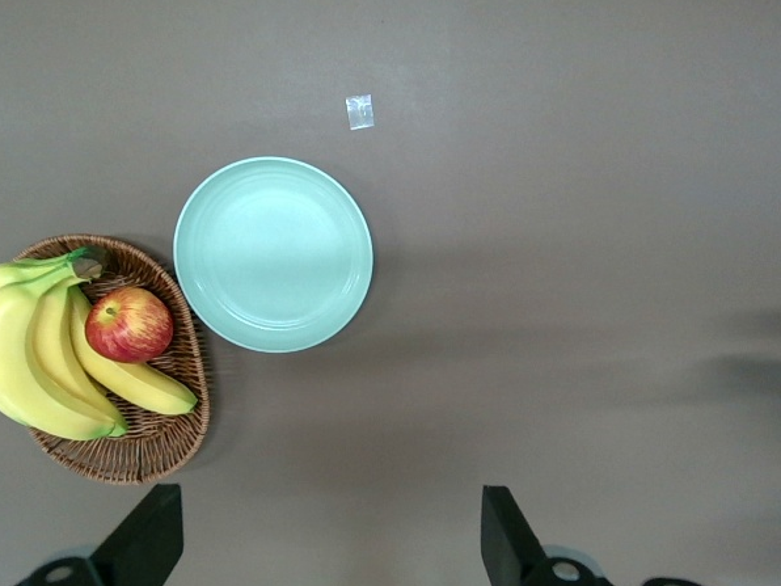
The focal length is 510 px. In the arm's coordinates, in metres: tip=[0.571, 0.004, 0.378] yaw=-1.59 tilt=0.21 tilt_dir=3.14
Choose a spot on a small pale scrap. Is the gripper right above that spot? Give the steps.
Small pale scrap: at (359, 108)
Where the gripper would land: (353, 259)
Offset right in the picture ≈ 0.009 m
Offset up in the picture ≈ 0.146 m
Picture right, in the arm's axes = (cos(yaw), sin(yaw)) = (cos(-1.59), sin(-1.59)) = (-0.019, -1.000)
Picture up, in the arm's axes = (-sin(yaw), cos(yaw)) = (1.000, -0.019)
Move = offset right · picture right + offset up · picture up = 0.009 · (-0.019, -1.000) + 0.146 · (1.000, -0.019) = (0.146, -0.012) m
Target = tip + move = (0.571, 0.004) + (0.146, -0.012) = (0.717, -0.008) m
Length of the move = √(0.146² + (-0.012)²) = 0.146 m
Lined up (within 0.02 m)? 0.146 ≥ 0.02, so no
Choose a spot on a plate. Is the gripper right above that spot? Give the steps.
Plate: at (273, 247)
Where the gripper would land: (353, 259)
Offset right in the picture ≈ -0.082 m
Offset up in the picture ≈ 0.013 m
Picture right, in the arm's axes = (cos(yaw), sin(yaw)) = (cos(-1.59), sin(-1.59)) = (-0.019, -1.000)
Picture up, in the arm's axes = (-sin(yaw), cos(yaw)) = (1.000, -0.019)
Move = offset right · picture right + offset up · picture up = -0.082 · (-0.019, -1.000) + 0.013 · (1.000, -0.019) = (0.015, 0.082) m
Target = tip + move = (0.571, 0.004) + (0.015, 0.082) = (0.586, 0.086) m
Length of the move = √(0.015² + 0.082²) = 0.083 m
Lined up (within 0.02 m)? 0.083 ≥ 0.02, so no
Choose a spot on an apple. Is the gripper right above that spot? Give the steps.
Apple: at (130, 321)
Where the gripper would land: (353, 259)
Offset right in the picture ≈ -0.212 m
Offset up in the picture ≈ -0.044 m
Picture right, in the arm's axes = (cos(yaw), sin(yaw)) = (cos(-1.59), sin(-1.59)) = (-0.019, -1.000)
Picture up, in the arm's axes = (-sin(yaw), cos(yaw)) = (1.000, -0.019)
Move = offset right · picture right + offset up · picture up = -0.212 · (-0.019, -1.000) + (-0.044) · (1.000, -0.019) = (-0.040, 0.213) m
Target = tip + move = (0.571, 0.004) + (-0.040, 0.213) = (0.531, 0.217) m
Length of the move = √((-0.040)² + 0.213²) = 0.217 m
Lined up (within 0.02 m)? 0.217 ≥ 0.02, so no
